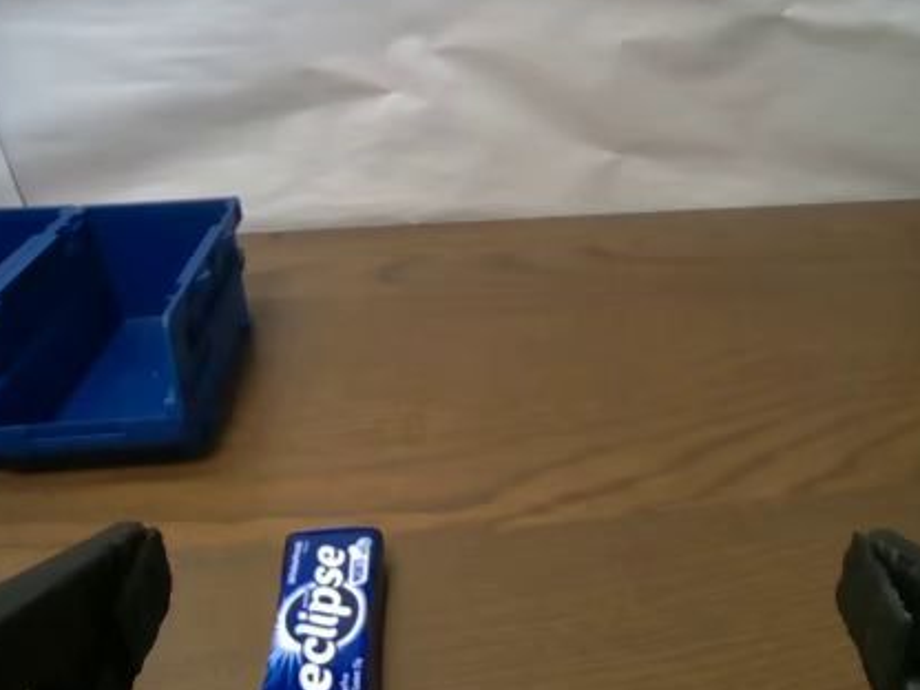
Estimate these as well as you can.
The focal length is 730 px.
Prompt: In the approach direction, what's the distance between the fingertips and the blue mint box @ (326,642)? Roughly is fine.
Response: ~9 cm

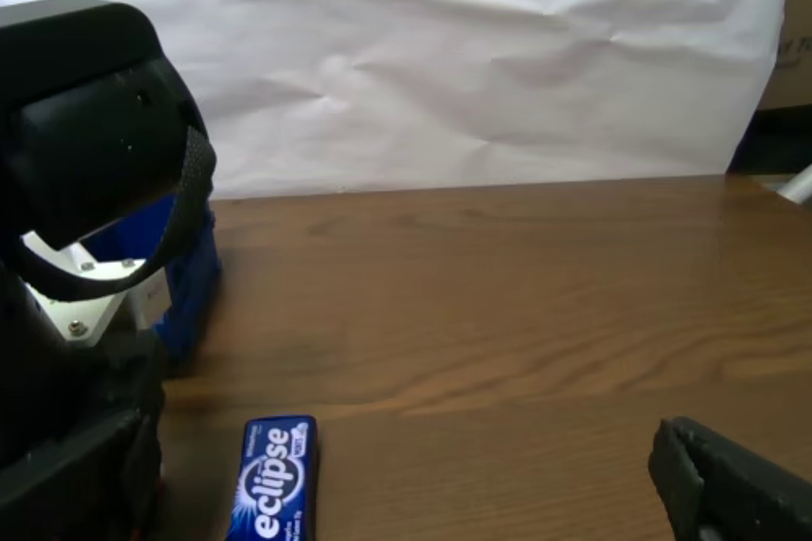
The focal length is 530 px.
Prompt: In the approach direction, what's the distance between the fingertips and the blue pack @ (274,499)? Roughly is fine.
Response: ~9 cm

